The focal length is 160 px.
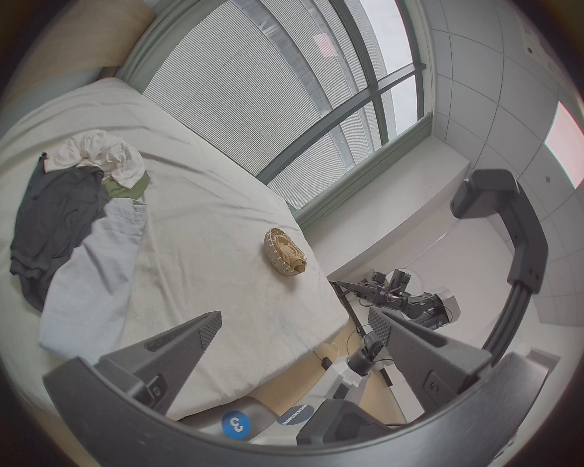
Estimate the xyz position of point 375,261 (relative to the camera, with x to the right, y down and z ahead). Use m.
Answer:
(1.381, 0.446, 2.397)

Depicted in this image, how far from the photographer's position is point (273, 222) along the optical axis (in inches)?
43.61

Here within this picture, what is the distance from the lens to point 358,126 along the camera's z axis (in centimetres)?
151.4

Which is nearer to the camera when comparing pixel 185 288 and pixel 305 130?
pixel 185 288

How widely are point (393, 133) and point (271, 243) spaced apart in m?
2.388

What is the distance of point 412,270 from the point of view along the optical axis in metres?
2.152

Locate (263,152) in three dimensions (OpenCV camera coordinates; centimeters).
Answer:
(-28.6, -81.9, 147.0)

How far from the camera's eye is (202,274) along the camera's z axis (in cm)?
41.3

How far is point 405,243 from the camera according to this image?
2.244 metres

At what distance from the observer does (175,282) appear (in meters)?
0.329

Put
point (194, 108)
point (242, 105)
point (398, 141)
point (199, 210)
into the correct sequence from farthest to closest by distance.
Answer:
point (398, 141) > point (242, 105) > point (194, 108) > point (199, 210)

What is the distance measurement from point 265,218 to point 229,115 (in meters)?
0.924

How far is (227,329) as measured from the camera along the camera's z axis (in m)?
0.360

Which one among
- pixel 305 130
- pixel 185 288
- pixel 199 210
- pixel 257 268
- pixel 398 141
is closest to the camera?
pixel 185 288

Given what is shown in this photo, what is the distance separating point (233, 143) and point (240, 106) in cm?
32.6

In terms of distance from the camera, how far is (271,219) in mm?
1110

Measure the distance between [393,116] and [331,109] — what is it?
0.966 m

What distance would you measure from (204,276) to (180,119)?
48.85 inches

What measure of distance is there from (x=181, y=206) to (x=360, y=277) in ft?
8.543

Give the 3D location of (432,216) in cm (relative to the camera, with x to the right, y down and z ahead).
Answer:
(236.1, -30.2, 209.2)

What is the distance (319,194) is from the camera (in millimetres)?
2052

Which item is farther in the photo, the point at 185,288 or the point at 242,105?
the point at 242,105

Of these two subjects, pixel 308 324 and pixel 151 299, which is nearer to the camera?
pixel 151 299
